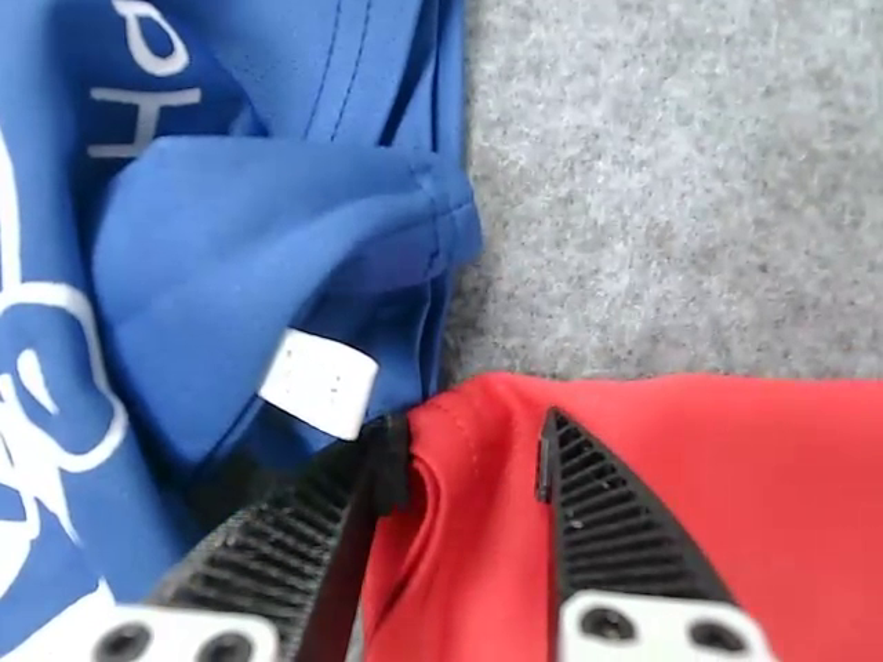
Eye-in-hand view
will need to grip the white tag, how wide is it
About 0.016 metres.
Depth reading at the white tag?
About 0.092 metres.
